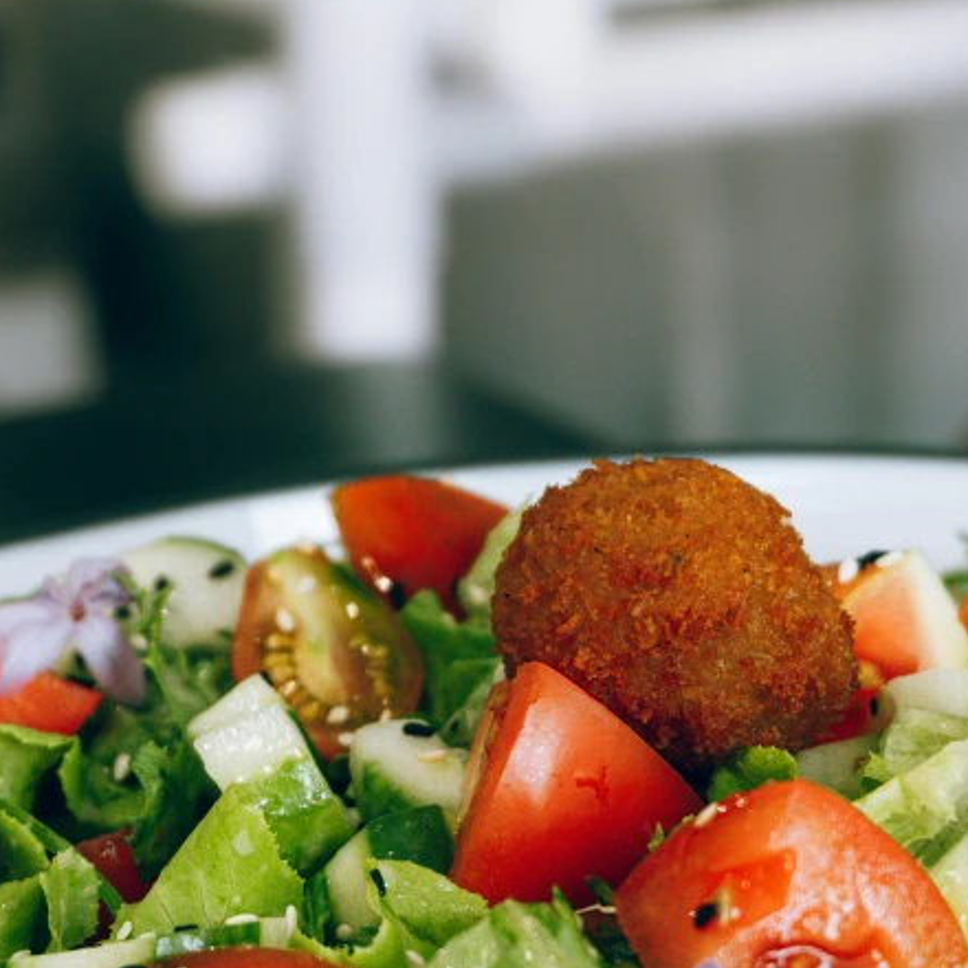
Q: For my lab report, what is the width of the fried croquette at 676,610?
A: about 41 millimeters
